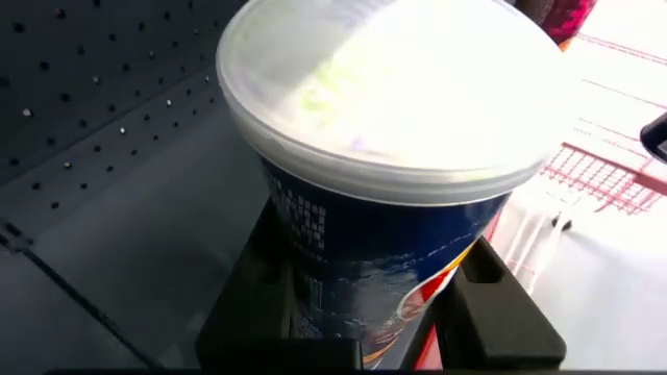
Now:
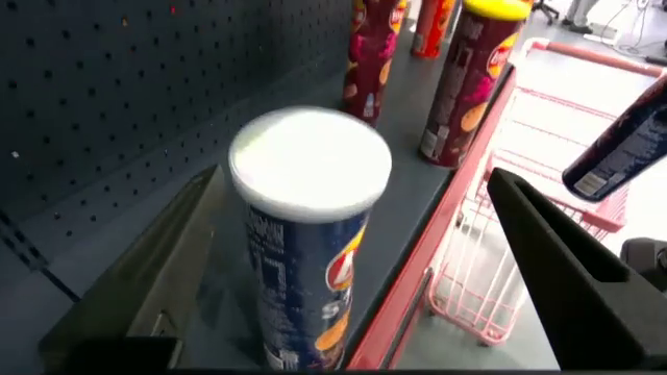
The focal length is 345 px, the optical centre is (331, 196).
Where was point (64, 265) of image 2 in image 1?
[51, 244]
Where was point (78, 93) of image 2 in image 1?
[40, 15]
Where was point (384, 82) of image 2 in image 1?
hidden
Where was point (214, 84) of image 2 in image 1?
[224, 14]
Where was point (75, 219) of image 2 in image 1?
[60, 187]
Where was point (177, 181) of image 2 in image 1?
[184, 139]
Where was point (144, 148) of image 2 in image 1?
[140, 97]
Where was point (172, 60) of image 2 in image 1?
out of view
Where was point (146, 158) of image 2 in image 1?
[144, 110]
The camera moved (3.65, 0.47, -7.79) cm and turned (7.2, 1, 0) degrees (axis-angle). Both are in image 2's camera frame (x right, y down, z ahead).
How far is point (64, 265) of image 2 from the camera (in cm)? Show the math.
Same point in image 1: (51, 244)
Lens distortion: small
Without the rotation = (51, 244) rotated by (-7.2, -1, 0) degrees = (33, 290)
Parallax in x = 33 - 64 = -31 px
Pixels from centre = 33 - 331 = -298 px
Depth = (focal length * move right - pixels from centre * move ahead) / parallax = (345 * 3.65 - (-298) * (-7.79)) / (-31) = (1259.25 - 2321.42) / (-31) = -1062.17 / (-31) = 34.3 cm
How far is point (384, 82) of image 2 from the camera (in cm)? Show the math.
Same point in image 1: hidden, so can't triangulate
Estimated depth ≈ 52.2 cm
